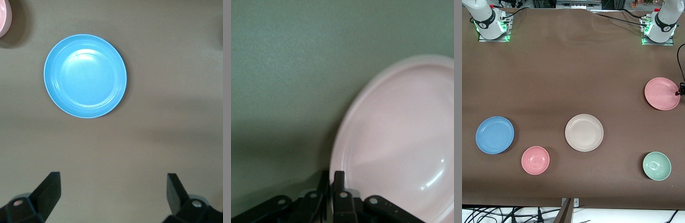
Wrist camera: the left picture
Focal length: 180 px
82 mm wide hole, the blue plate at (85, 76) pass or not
no
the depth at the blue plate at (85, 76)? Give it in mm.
roughly 447 mm
